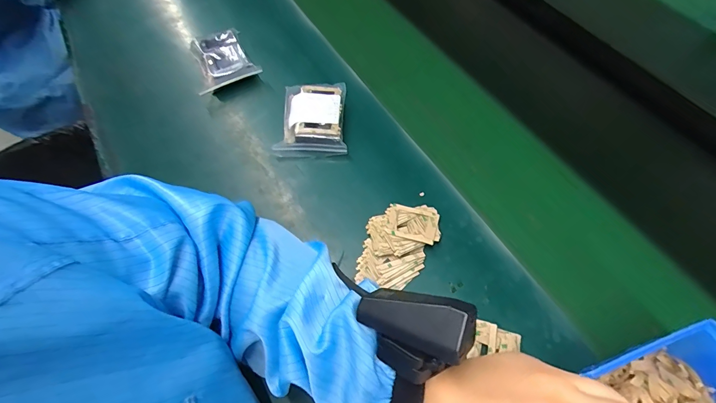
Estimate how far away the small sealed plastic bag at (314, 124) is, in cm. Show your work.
Opposite edges: (271, 148), (347, 148)
Real size ≈ 9.9 cm
Size in pixels = 347 - 271 = 76 px
Focal length ≈ 350 px
Depth = focal length * real size / size in pixels = 350 * 9.9 / 76 = 45.6 cm
